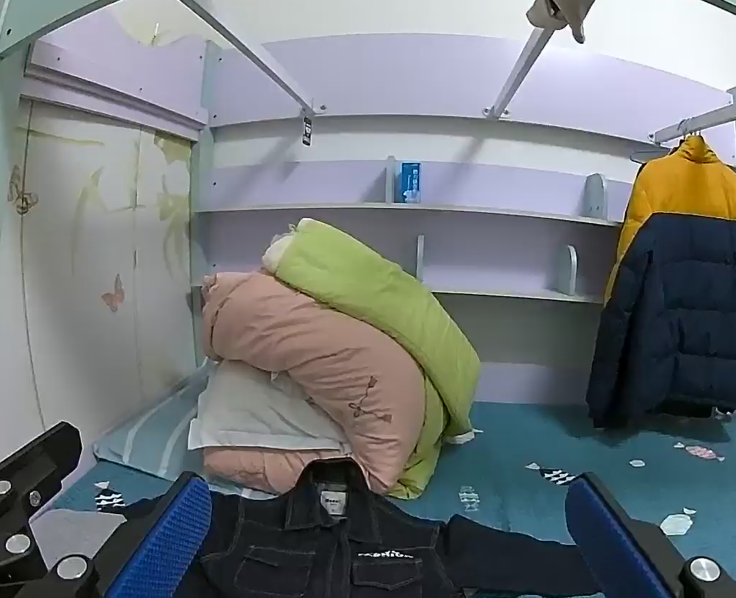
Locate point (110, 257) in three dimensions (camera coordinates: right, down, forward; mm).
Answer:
(-663, -127, 1004)

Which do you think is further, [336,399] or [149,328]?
[149,328]

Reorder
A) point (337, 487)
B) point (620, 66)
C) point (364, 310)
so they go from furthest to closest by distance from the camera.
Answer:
point (620, 66), point (364, 310), point (337, 487)

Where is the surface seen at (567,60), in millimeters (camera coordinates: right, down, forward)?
(648, -825, 1221)

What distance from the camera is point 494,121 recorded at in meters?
1.330

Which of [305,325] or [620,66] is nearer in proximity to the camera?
[305,325]

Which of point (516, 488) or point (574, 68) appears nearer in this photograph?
point (516, 488)

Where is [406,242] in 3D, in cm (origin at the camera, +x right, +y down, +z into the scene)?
(11.8, -17.6, 136.5)

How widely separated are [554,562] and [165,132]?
146.6 cm

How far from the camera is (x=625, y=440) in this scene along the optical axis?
1.106 m

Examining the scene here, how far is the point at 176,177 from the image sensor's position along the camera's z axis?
1.293m

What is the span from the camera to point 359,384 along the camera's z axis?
0.863 metres

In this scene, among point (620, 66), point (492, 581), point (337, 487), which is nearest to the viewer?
point (492, 581)

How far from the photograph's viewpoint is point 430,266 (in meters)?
1.366

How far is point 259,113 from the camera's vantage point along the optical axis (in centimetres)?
138.7

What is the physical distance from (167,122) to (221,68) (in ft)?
1.208

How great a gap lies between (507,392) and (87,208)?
1.383 meters

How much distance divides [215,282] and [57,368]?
0.430 meters

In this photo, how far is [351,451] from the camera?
0.863 meters

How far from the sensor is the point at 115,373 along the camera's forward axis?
1.027 m

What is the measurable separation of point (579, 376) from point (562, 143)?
795 millimetres

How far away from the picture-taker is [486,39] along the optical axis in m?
1.249

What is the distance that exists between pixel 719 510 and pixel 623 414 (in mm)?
401
